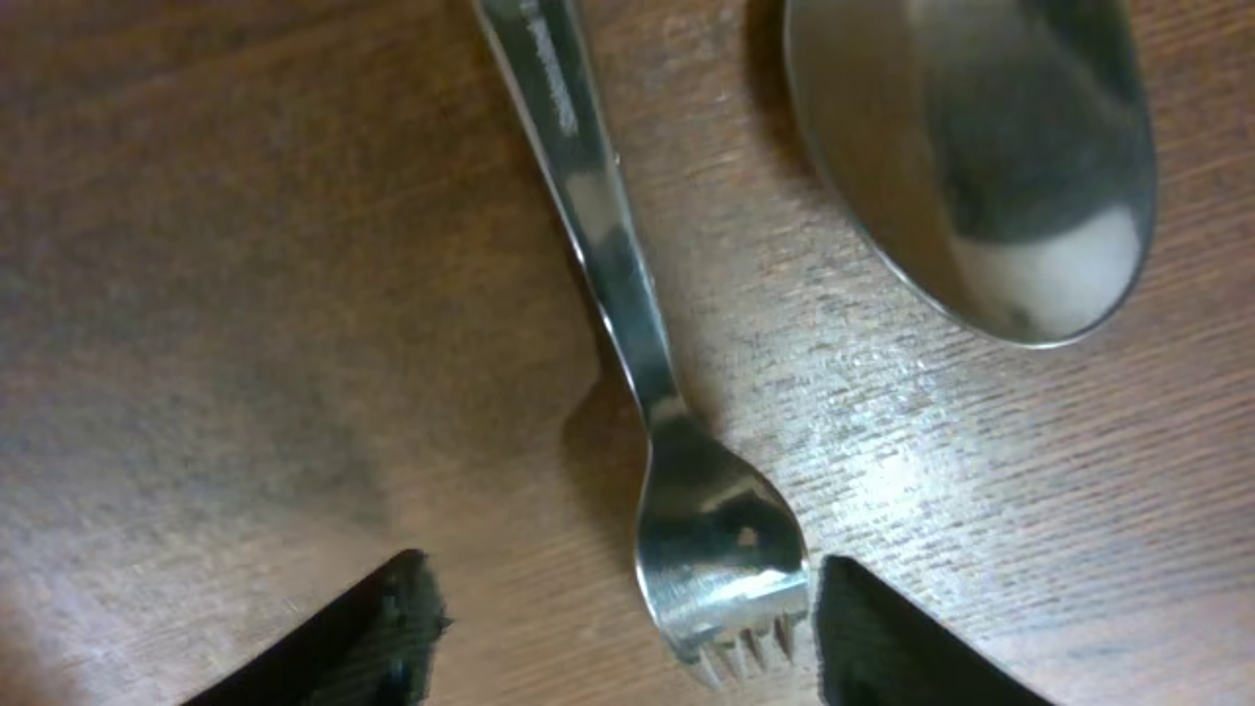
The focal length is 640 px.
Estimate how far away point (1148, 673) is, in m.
0.153
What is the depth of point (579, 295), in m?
0.094
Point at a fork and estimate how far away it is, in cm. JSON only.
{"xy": [720, 546], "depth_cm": 9.9}
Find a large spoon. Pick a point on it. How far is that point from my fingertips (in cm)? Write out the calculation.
Where the fingertips would meet: pixel (620, 584), depth: about 9.5 cm
Large spoon: pixel (969, 99), depth: about 7.4 cm
Forward = object depth - fingertip depth = 7.4 - 9.5 = -2.1 cm
Right of the fingertips: about 4.1 cm
Down from the fingertips: about -6.4 cm
Straight-line distance = sqrt(forward^2 + right^2 + down^2) = sqrt((-2.1)^2 + 4.1^2 + (-6.4)^2) = 7.9 cm
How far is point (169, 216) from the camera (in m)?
0.082
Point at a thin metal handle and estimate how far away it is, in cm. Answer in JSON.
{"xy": [534, 30], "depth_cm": 7.9}
